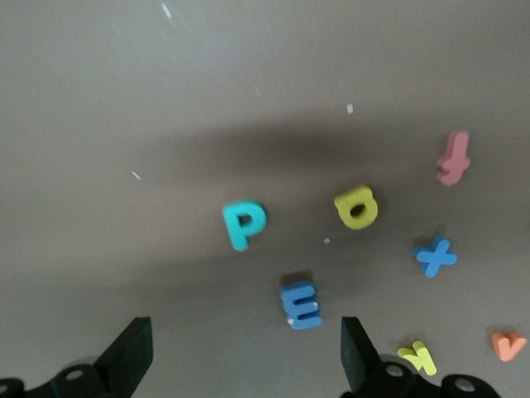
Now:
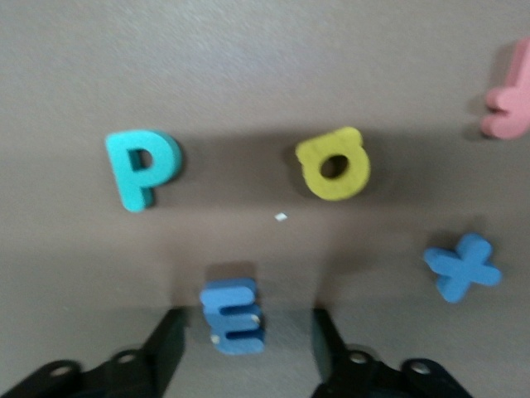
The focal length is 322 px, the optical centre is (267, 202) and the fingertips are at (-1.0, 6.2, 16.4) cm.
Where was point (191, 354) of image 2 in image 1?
[275, 333]
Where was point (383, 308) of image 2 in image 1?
[392, 287]
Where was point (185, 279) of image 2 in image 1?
[270, 285]
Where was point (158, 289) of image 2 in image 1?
[254, 294]
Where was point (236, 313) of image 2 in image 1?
[303, 302]
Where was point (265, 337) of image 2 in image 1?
[321, 315]
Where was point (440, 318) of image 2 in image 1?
[425, 288]
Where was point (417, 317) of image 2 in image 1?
[412, 289]
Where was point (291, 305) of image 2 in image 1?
[335, 292]
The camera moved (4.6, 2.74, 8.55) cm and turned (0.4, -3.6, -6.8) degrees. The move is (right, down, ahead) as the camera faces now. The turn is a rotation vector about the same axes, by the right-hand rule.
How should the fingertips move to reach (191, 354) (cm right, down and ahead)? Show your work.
Match in image 1: (275, 333)
Lens distortion: small
Without the rotation = (275, 333) rotated by (-0.4, 3.6, 6.8) degrees = (279, 337)
Disparity in x = 279 - 191 = 88 px
Pixels from centre = 279 - 267 = 12 px
Depth = (focal length * move right - pixels from centre * move ahead) / disparity = (322 * 4.6 - 12 * 8.55) / 88 = (1481.2 - 102.6) / 88 = 1378.6 / 88 = 15.7 cm
Right of the camera = (x - centre x) * depth / focal length = (191 - 267) * 15.7 / 322 = -3.7 cm
Down from the camera = (y - centre y) * depth / focal length = (354 - 202) * 15.7 / 322 = 7.4 cm
Offset = (right, down, depth) - fingertips = (-3.7, 7.4, 15.7) - (-1.0, 6.2, 16.4) = (-2.7, 1.2, -0.7) cm
Between the fingers? maybe
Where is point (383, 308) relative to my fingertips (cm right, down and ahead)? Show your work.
Match in image 1: (392, 287)
Lens distortion: small
Without the rotation = (392, 287) rotated by (-0.4, 3.6, 6.8) degrees = (405, 307)
Disparity in x = 405 - 383 = 22 px
Pixels from centre = 405 - 267 = 138 px
Depth = (focal length * move right - pixels from centre * move ahead) / disparity = (322 * 4.6 - 138 * 8.55) / 22 = (1481.2 - 1179.9) / 22 = 301.3 / 22 = 13.7 cm
Right of the camera = (x - centre x) * depth / focal length = (383 - 267) * 13.7 / 322 = 4.9 cm
Down from the camera = (y - centre y) * depth / focal length = (308 - 202) * 13.7 / 322 = 4.5 cm
Offset = (right, down, depth) - fingertips = (4.9, 4.5, 13.7) - (-1.0, 6.2, 16.4) = (5.9, -1.7, -2.7) cm
Between the fingers? no
